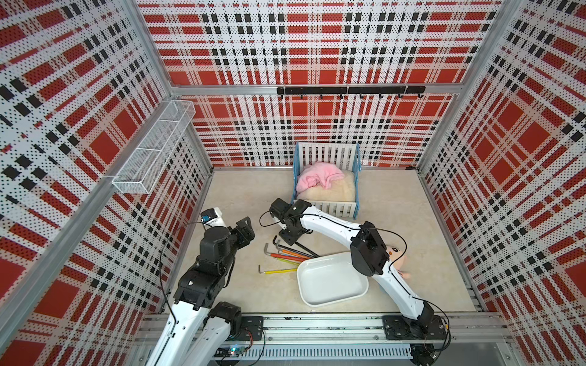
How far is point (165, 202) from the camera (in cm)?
90.3
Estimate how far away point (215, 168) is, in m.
1.267
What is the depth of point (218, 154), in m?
1.228
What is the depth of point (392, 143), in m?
1.175
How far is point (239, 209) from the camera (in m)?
1.070
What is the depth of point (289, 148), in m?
1.209
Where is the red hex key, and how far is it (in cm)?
(266, 245), 94.2 cm
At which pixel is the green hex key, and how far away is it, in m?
(280, 259), 0.909 m
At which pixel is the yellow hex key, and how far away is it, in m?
(286, 270), 0.874 m
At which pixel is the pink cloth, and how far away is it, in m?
(321, 174), 0.983 m
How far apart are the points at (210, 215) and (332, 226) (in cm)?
33.8
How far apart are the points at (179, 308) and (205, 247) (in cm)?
12.8
